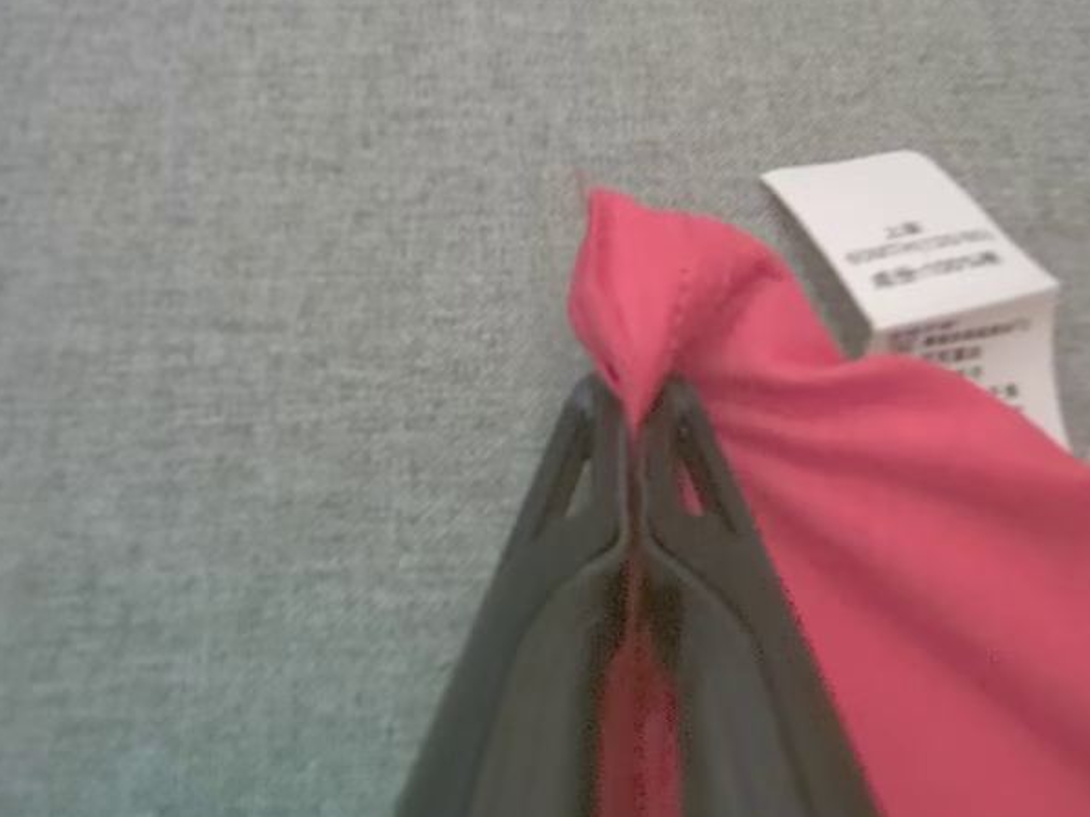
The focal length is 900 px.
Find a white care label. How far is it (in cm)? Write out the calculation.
Location: (929, 262)
Endpoints: (798, 165), (1063, 421)
Span in pixels = sqrt((1063 - 798)^2 + (421 - 165)^2) = 368 px
Physical span: about 5.1 cm
Distance = focal length * physical span / span in pixels = 900 * 5.1 / 368 = 12.5 cm
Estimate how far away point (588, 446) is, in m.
0.09
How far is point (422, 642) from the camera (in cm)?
9.7
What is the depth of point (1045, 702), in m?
0.10
